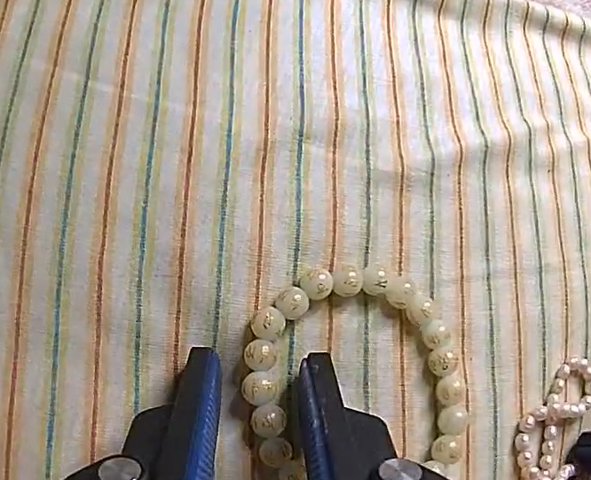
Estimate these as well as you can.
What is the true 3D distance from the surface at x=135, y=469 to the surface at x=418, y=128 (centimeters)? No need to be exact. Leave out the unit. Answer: 11
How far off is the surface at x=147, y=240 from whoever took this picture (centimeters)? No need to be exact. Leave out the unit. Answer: 12
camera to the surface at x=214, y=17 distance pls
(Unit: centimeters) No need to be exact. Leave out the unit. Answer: 14
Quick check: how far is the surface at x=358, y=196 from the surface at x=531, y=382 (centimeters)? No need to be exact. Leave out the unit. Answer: 7
